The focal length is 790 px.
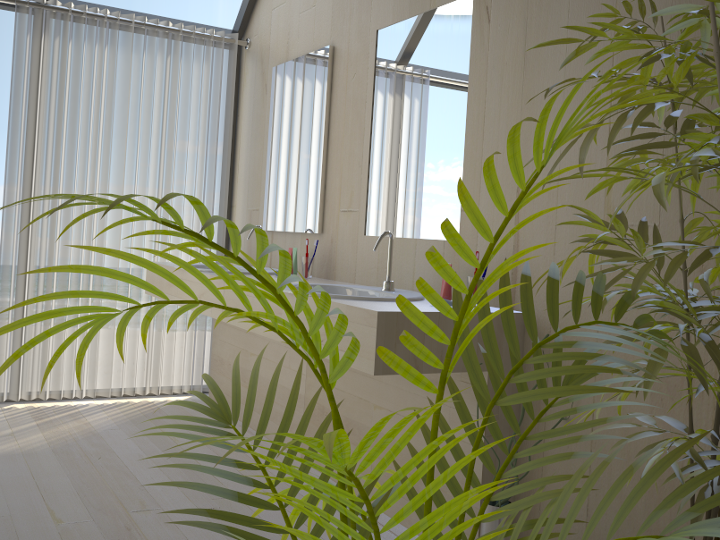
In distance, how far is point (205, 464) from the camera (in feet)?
10.8

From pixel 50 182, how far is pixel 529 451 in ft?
12.1

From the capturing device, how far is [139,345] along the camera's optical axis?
4.40 meters

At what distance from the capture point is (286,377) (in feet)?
11.8

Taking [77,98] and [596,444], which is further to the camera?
[77,98]

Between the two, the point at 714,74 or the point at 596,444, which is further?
the point at 596,444

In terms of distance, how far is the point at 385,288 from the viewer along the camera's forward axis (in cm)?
284

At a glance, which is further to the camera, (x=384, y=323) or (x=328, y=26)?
(x=328, y=26)

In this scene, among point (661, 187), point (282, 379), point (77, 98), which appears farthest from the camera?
point (77, 98)

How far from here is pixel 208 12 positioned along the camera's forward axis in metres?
14.2

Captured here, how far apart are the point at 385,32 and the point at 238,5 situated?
1192cm

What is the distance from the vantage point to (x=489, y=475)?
7.90 feet

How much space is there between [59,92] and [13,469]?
1.99 metres

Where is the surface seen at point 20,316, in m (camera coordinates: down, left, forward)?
(0.23, 1.74, 4.03)

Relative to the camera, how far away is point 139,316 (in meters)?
4.32

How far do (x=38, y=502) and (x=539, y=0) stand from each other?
2.35 meters

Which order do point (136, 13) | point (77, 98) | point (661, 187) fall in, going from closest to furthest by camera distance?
point (661, 187) → point (77, 98) → point (136, 13)

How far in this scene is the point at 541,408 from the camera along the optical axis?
2.38 metres

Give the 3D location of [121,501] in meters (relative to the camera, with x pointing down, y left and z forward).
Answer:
(0.81, 0.84, 2.81)

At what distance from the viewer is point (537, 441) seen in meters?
2.25

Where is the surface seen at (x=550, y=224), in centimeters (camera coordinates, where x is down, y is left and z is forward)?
(-14, -57, 236)

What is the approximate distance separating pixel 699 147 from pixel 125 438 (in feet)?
9.93

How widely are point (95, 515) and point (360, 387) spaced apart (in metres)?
1.02
